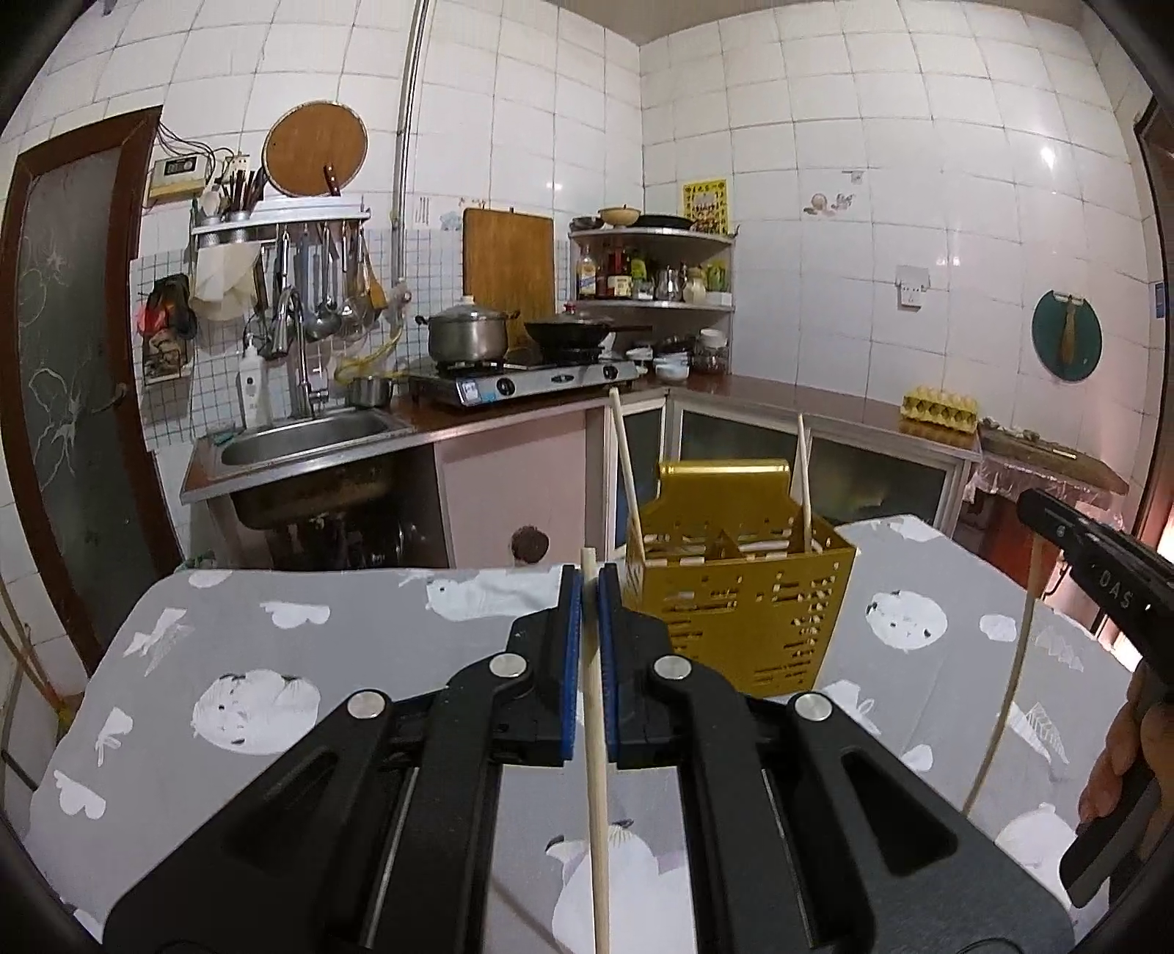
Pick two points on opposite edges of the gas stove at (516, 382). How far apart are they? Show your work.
True span ~ 72.2 cm
Edges: (409, 383), (623, 382)
Span in the image = sqrt((623 - 409)**2 + (383 - 382)**2) = 214 px
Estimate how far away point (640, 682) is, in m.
0.076
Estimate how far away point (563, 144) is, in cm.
168.7
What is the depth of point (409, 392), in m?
1.418
